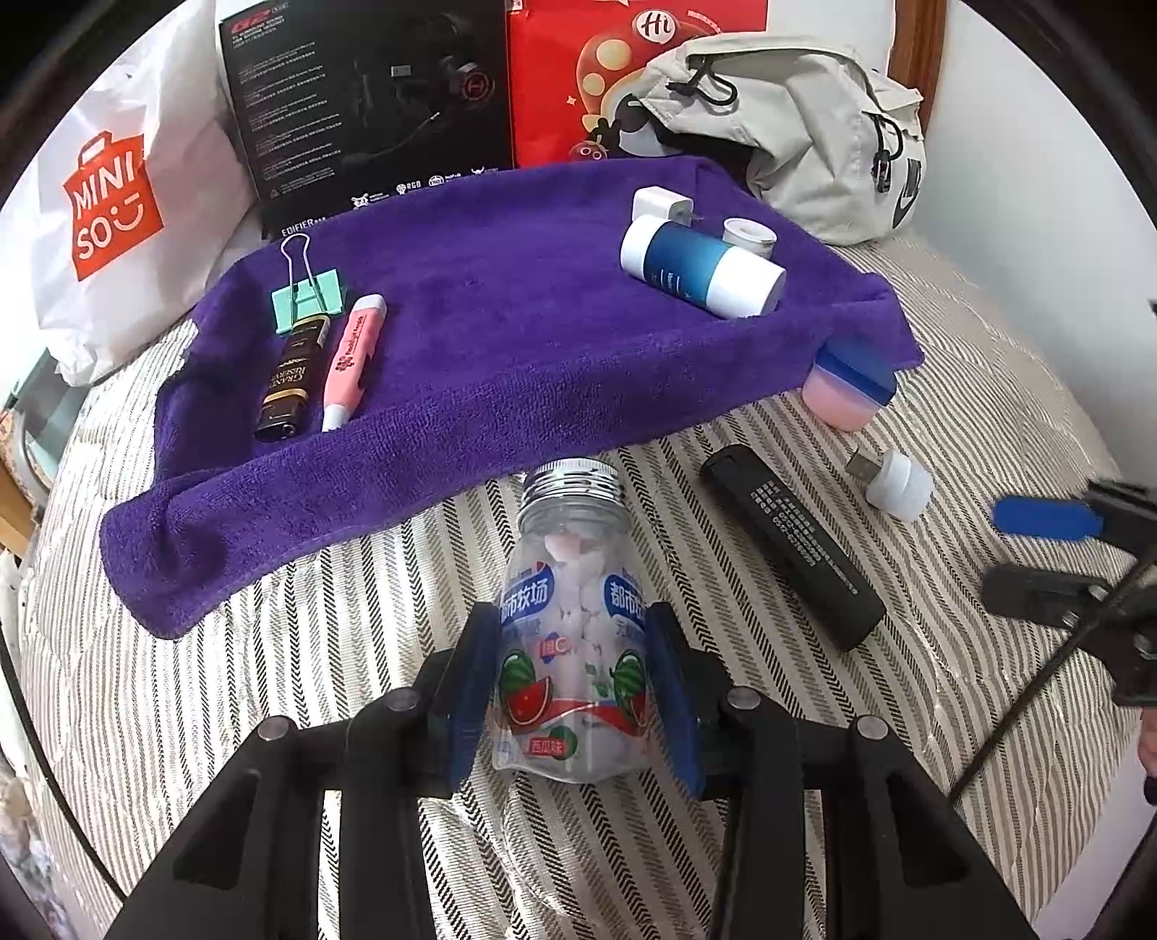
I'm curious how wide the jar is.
3.4 cm
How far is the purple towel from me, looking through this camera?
18.9 cm
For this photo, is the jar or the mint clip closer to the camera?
The jar
